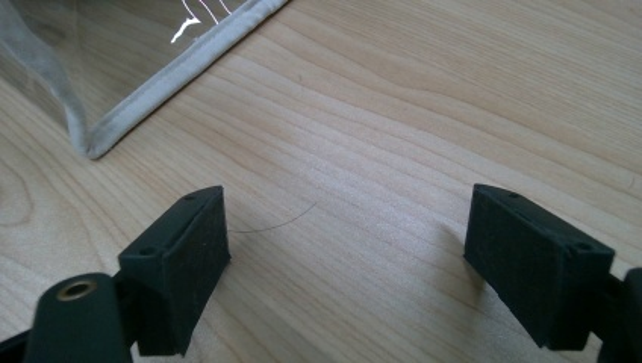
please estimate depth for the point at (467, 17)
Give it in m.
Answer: Roughly 0.165 m
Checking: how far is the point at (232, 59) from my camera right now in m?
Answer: Roughly 0.151 m
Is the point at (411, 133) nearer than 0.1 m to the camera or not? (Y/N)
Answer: N
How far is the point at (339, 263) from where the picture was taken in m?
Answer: Roughly 0.108 m
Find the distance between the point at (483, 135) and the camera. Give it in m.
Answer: Roughly 0.131 m
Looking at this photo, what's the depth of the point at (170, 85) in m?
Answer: Roughly 0.138 m
